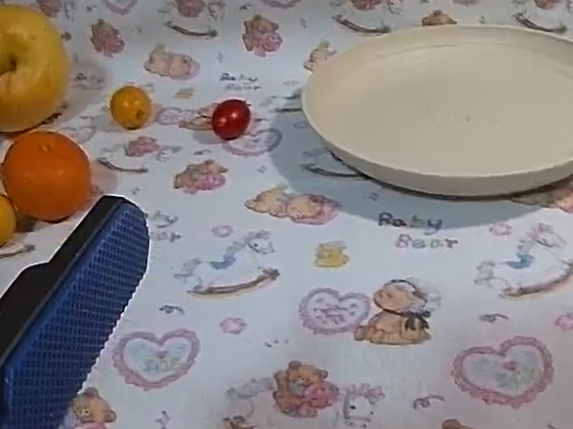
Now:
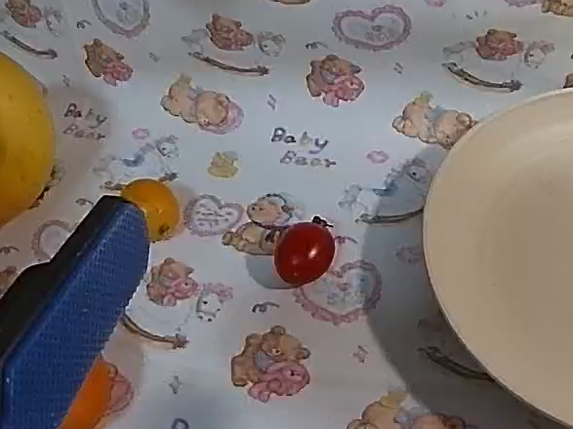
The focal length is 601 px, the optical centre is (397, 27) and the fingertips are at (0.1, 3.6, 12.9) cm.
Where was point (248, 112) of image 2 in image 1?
[203, 65]
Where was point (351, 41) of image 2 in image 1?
[268, 1]
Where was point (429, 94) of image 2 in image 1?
[327, 42]
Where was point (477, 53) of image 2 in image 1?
[353, 4]
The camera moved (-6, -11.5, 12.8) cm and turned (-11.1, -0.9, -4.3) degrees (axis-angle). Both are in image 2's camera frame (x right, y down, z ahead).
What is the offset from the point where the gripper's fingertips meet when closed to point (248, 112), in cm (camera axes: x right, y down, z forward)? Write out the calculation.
In image 1: (203, 65)
Lens distortion: small
Without the rotation = (203, 65) rotated by (11.1, 0.9, 4.3) degrees = (214, -66)
Disparity in y = -66 − 112 = -178 px
Pixels from centre = -66 − 27 = -93 px
Depth = (focal length × move down − pixels from centre × move ahead) / disparity = (601 × (-11.5) − (-93) × 12.8) / (-178) = (-6911.5 − (-1190.4)) / (-178) = -5721.1 / (-178) = 32.1 cm
Right of the camera ≈ -8.2 cm
Down from the camera ≈ 4.7 cm
From the fingertips = (right, down, depth) − fingertips = (-8.2, 4.7, 32.1) − (0.1, 3.6, 12.9) = (-8.3, 1.1, 19.2) cm
Would closing now pinch that exact spot? no
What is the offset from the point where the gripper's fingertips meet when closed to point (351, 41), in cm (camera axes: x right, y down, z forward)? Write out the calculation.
In image 1: (268, 1)
Lens distortion: small
Without the rotation = (268, 1) rotated by (11.1, 0.9, 4.3) degrees = (281, -127)
Disparity in y = -127 − 41 = -168 px
Pixels from centre = -127 − 27 = -154 px
Depth = (focal length × move down − pixels from centre × move ahead) / disparity = (601 × (-11.5) − (-154) × 12.8) / (-168) = (-6911.5 − (-1971.2)) / (-168) = -4940.3 / (-168) = 29.4 cm
Right of the camera = (x − centre x) × depth / focal length = (351 − 397) × 29.4 / 601 = -2.3 cm
Down from the camera = (y − centre y) × depth / focal length = (41 − 27) × 29.4 / 601 = 0.7 cm
From the fingertips = (right, down, depth) − fingertips = (-2.3, 0.7, 29.4) − (0.1, 3.6, 12.9) = (-2.4, -2.9, 16.5) cm
Would closing now pinch that exact spot? no
